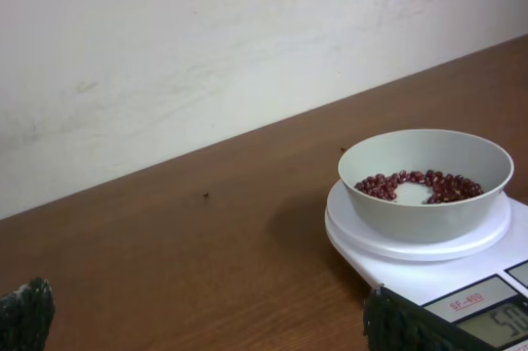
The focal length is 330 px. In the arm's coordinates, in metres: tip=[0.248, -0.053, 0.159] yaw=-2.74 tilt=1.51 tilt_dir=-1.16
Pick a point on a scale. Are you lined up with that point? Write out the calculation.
Scale: pixel (471, 276)
Going straight down, the gripper lands: below the picture
Error right in the picture ≈ 0.150 m
Error up in the picture ≈ 0.108 m
Picture right, in the arm's axes = (cos(yaw), sin(yaw)) = (cos(-2.74), sin(-2.74)) = (-0.920, -0.391)
Picture up, in the arm's axes = (-sin(yaw), cos(yaw)) = (0.391, -0.920)
Move = error right · picture right + error up · picture up = 0.150 · (-0.920, -0.391) + 0.108 · (0.391, -0.920) = (-0.096, -0.158) m
Target = tip + move = (0.248, -0.053) + (-0.096, -0.158) = (0.152, -0.211) m
Length of the move = √((-0.096)² + (-0.158)²) = 0.185 m
Lined up (within 0.02 m)? 0.185 ≥ 0.02, so no
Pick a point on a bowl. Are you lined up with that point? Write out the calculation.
Bowl: pixel (454, 152)
Going straight down, the gripper lands: below the picture
Error right in the picture ≈ 0.192 m
Error up in the picture ≈ 0.201 m
Picture right, in the arm's axes = (cos(yaw), sin(yaw)) = (cos(-2.74), sin(-2.74)) = (-0.920, -0.391)
Picture up, in the arm's axes = (-sin(yaw), cos(yaw)) = (0.391, -0.920)
Move = error right · picture right + error up · picture up = 0.192 · (-0.920, -0.391) + 0.201 · (0.391, -0.920) = (-0.098, -0.260) m
Target = tip + move = (0.248, -0.053) + (-0.098, -0.260) = (0.150, -0.313) m
Length of the move = √((-0.098)² + (-0.260)²) = 0.278 m
Lined up (within 0.02 m)? 0.278 ≥ 0.02, so no
